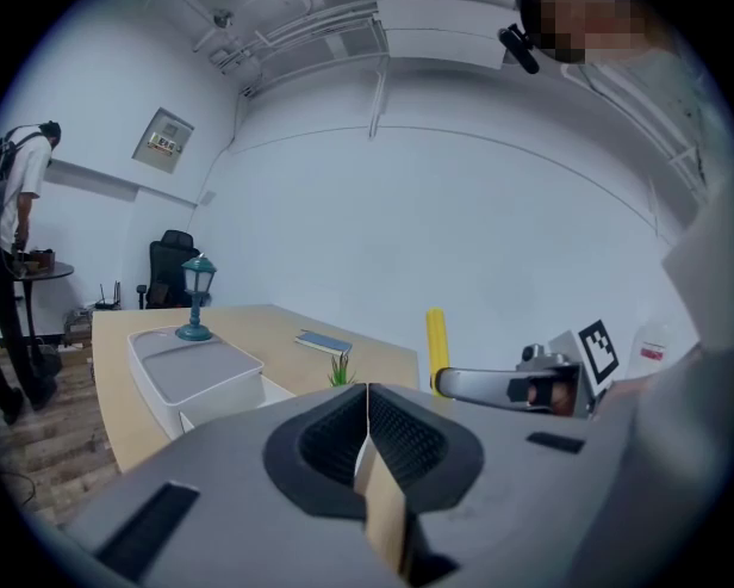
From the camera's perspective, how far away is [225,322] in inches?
24.97

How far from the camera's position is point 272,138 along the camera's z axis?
122.1cm

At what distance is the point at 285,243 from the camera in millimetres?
1141

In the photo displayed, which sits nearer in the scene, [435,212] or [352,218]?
[435,212]

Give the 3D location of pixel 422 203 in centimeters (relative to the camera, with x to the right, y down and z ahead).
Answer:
(31.3, -50.9, 92.3)

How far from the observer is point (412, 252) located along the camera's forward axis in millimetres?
938

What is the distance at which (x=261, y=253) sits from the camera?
119.5 centimetres

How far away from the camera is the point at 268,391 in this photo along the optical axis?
0.297 metres

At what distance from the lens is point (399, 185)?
0.953 meters

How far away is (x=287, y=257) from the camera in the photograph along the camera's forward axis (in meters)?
1.133

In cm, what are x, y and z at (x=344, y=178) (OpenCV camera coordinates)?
(-14.0, -74.8, 103.5)

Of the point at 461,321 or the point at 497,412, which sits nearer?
the point at 497,412

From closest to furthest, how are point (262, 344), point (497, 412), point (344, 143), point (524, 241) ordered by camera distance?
point (497, 412), point (262, 344), point (524, 241), point (344, 143)

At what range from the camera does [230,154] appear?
1.377 m

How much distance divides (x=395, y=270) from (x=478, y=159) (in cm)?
87.8

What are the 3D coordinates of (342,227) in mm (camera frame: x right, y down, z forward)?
(-146, -403, 1035)

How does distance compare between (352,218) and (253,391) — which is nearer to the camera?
(253,391)

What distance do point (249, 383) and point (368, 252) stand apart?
85.5cm

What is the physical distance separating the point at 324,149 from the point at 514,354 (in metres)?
1.802

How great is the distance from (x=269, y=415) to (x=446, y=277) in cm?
96.1

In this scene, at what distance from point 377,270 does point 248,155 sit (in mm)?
1748

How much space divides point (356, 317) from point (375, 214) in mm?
610

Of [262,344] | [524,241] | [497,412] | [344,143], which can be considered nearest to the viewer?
[497,412]
